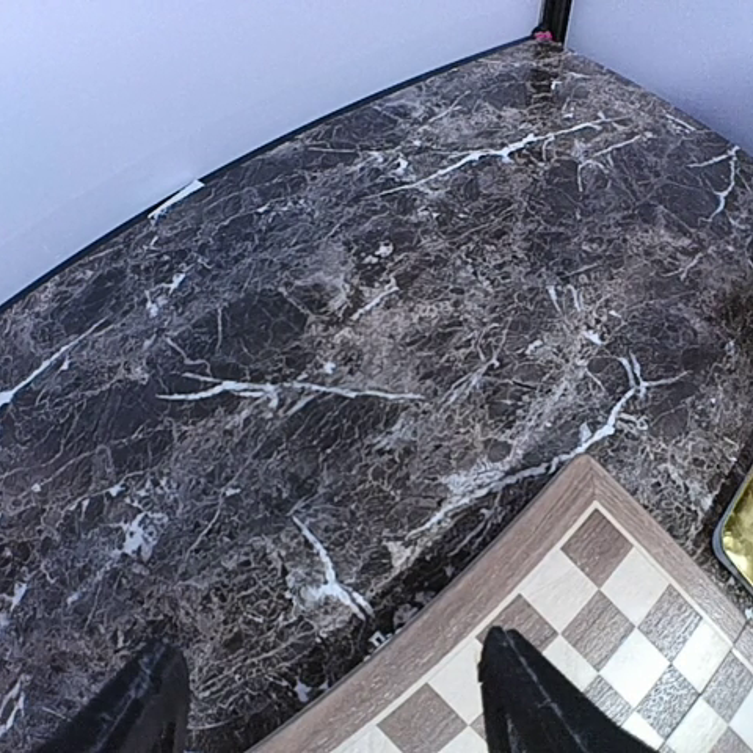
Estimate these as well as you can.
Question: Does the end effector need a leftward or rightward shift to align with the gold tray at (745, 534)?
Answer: Right.

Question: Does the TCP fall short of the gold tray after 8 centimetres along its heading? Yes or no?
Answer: Yes.

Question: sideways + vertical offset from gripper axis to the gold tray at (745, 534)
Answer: 26.2 centimetres to the right and 10.6 centimetres down.

